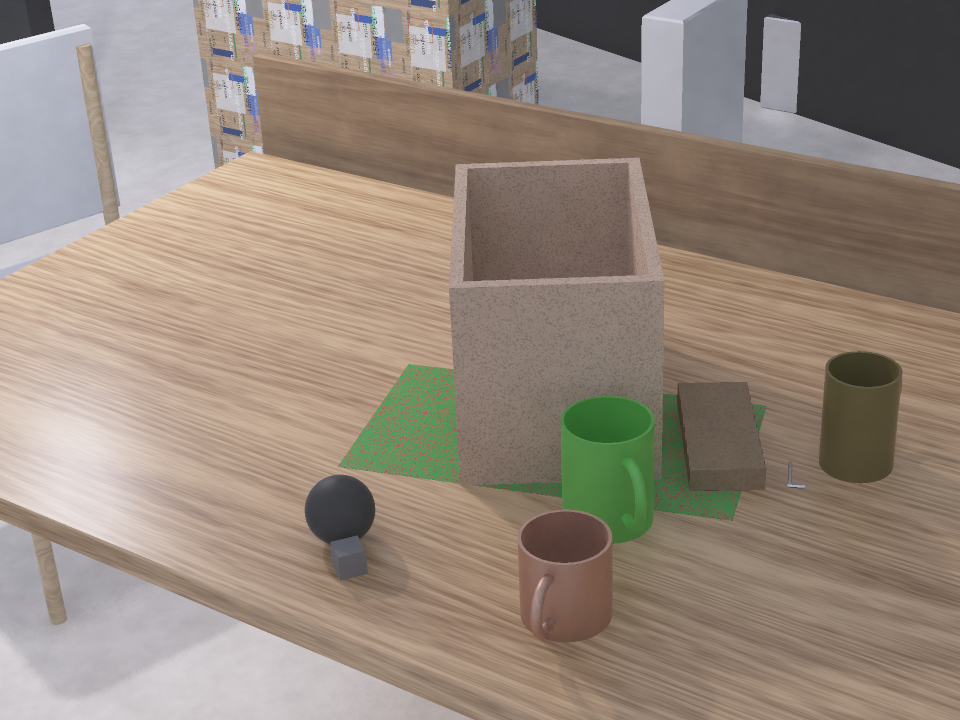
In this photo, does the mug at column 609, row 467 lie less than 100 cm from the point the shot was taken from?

no

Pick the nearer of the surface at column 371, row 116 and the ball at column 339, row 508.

ball at column 339, row 508

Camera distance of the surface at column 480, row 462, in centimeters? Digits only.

160

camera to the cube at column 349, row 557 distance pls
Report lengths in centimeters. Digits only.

147

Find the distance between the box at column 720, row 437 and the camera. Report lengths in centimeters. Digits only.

162

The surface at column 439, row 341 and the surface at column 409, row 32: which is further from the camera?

surface at column 409, row 32

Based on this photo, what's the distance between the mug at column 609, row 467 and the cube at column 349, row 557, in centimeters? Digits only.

25

